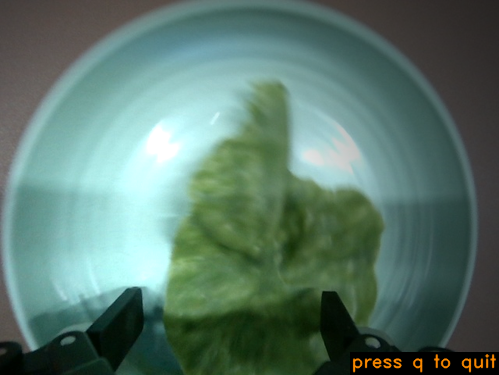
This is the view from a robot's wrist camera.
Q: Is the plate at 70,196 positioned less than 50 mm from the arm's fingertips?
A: Nope
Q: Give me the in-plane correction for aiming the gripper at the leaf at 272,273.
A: 20 mm to the right / 24 mm up
